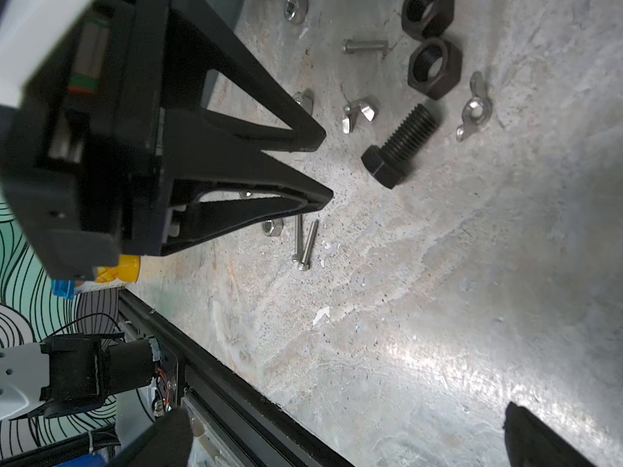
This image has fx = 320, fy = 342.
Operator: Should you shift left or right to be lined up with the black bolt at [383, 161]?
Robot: Right.
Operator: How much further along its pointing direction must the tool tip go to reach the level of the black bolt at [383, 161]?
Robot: 105 millimetres.
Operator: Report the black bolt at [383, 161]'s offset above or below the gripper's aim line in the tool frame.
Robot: Up by 51 millimetres.
